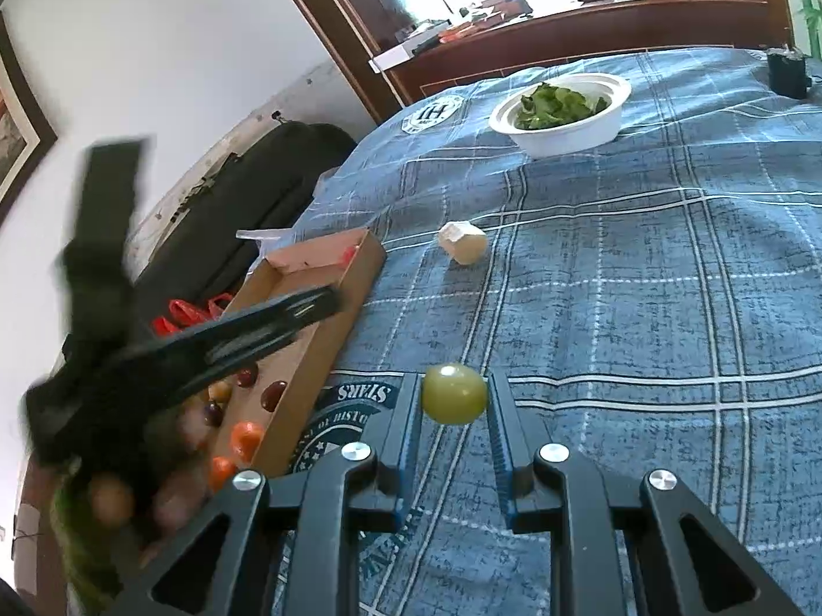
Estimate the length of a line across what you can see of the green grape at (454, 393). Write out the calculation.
Actual size ≈ 2.0 cm
Edges: (454, 363), (454, 424)
Apparent size = 424 − 363 = 61 px
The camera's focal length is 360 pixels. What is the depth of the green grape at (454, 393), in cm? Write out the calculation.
Depth = focal length × actual size ÷ apparent size = 360 × 2.0 ÷ 61 = 11.8 cm
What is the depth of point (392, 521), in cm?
6.3
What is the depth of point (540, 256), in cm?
25.1
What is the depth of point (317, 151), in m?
1.198
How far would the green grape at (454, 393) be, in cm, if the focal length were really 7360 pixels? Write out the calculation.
Depth = focal length × actual size ÷ apparent size = 7360 × 2.0 ÷ 61 = 241.3 cm
